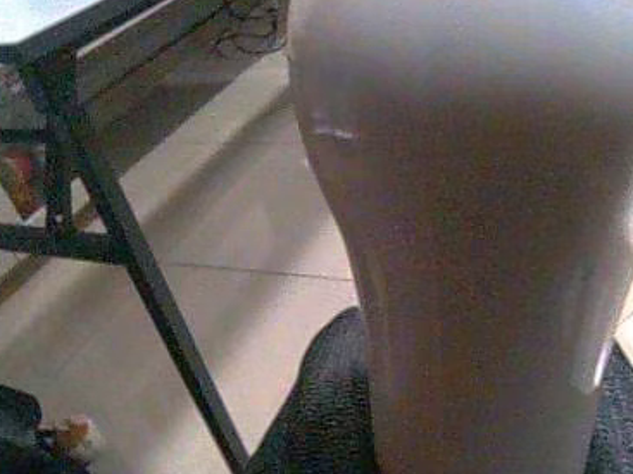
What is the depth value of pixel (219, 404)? 79.1 centimeters
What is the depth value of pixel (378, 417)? 6.0 centimeters
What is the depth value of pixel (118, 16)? 62.7 centimeters
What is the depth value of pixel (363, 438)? 6.4 centimeters
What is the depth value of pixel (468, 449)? 5.4 centimeters
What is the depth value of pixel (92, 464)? 107.5 centimeters
